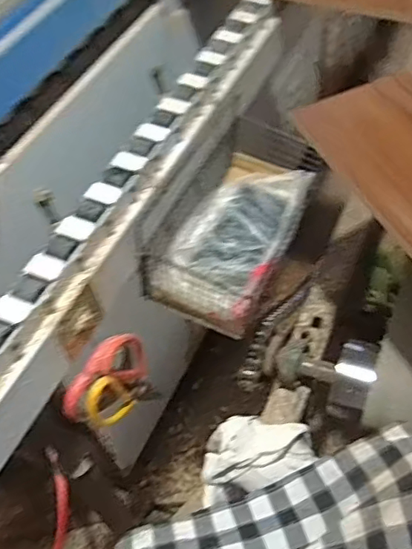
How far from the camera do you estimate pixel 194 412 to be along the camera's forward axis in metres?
1.405

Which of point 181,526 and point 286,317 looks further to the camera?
point 286,317

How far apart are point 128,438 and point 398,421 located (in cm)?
67.7

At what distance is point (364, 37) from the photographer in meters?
1.996

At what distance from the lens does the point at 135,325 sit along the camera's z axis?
3.850ft

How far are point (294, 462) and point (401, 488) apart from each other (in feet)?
0.546

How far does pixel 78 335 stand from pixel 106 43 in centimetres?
39.4

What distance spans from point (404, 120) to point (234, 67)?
0.236 meters

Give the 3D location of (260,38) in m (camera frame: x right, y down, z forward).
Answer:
(0.079, -0.316, 0.785)

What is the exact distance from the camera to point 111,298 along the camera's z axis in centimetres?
114.6

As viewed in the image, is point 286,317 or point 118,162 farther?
point 286,317

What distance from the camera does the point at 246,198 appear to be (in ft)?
2.461

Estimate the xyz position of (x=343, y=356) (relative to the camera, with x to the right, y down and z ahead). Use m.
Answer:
(0.177, 0.105, 0.686)

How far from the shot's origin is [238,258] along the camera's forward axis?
0.690 m

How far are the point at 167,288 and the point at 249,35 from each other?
0.356 m

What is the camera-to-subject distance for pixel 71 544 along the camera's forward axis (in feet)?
4.033

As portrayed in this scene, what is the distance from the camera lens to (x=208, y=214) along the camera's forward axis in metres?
0.745

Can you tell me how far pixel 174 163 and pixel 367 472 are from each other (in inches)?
16.19

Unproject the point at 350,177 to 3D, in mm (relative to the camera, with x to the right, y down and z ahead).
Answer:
(147, -96, 559)

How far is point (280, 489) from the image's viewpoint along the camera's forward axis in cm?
64.0
